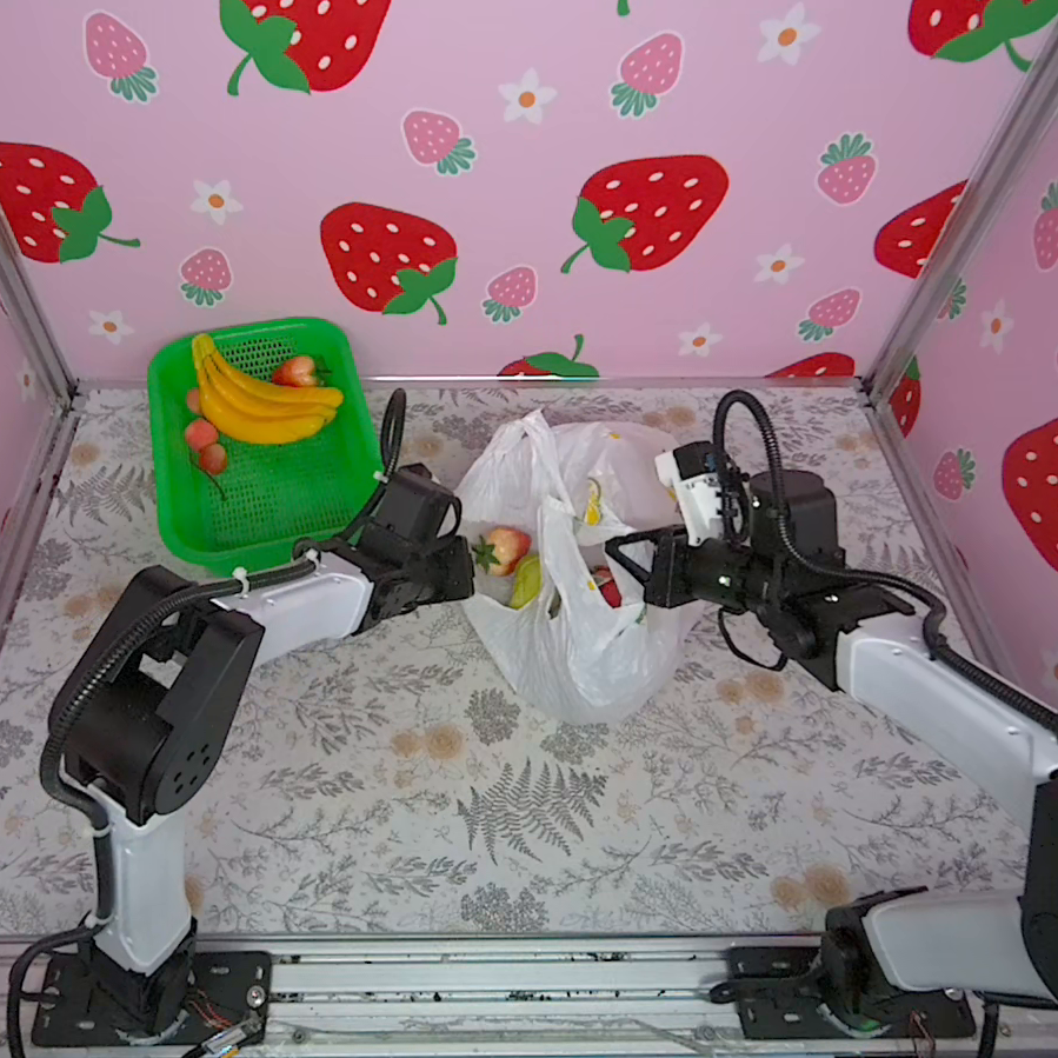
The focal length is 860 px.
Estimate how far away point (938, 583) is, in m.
1.039
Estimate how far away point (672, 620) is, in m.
0.865
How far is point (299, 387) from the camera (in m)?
1.187
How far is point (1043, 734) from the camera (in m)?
0.488
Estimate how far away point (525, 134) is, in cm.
99.5
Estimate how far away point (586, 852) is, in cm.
83.9
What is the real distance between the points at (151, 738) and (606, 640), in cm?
46.7
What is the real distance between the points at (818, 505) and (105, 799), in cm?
55.4
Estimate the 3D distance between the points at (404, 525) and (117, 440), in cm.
58.2
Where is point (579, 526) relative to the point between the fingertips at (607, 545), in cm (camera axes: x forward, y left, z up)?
3.3, 2.2, 1.7
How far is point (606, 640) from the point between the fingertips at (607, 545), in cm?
9.5
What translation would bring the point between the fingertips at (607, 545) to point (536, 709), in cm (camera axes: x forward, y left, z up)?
5.7, 6.5, -18.0
